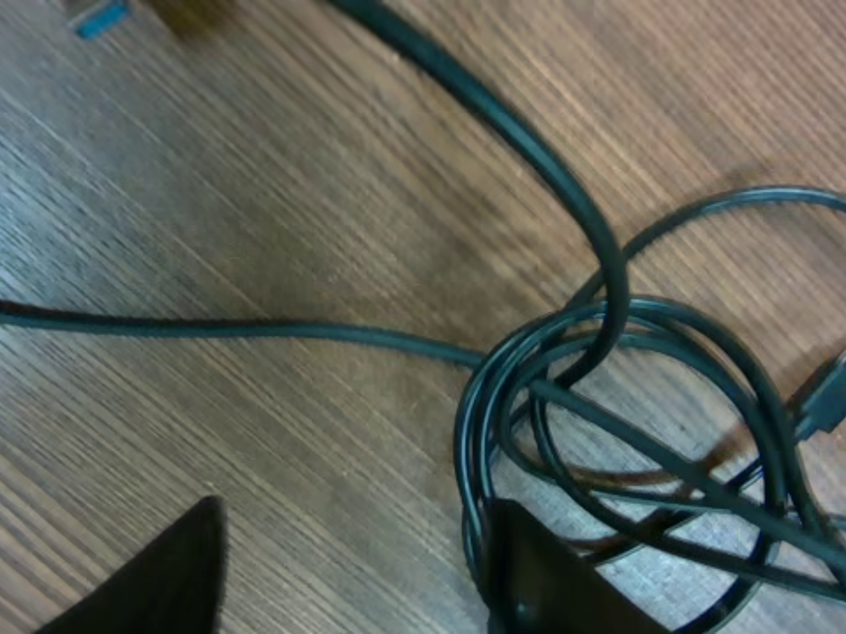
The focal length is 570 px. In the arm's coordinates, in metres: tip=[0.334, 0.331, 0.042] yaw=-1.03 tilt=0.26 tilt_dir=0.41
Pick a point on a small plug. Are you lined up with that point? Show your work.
Small plug: pixel (832, 393)
Spot straight below the gripper: (356, 419)
Error right in the picture: about 0.115 m
Error up in the picture: about 0.009 m
Picture right, in the arm's axes = (cos(yaw), sin(yaw)) = (cos(-1.03), sin(-1.03)) = (0.515, -0.857)
Picture up, in the arm's axes = (-sin(yaw), cos(yaw)) = (0.857, 0.515)
Move = error right * picture right + error up * picture up = 0.115 * (0.515, -0.857) + 0.009 * (0.857, 0.515) = (0.067, -0.094) m
New position = tip + move = (0.334, 0.331) + (0.067, -0.094) = (0.401, 0.237) m
Distance to move = sqrt(0.067^2 + (-0.094)^2) = 0.115 m
Lined up (within 0.02 m)? 0.115 >= 0.02, so no
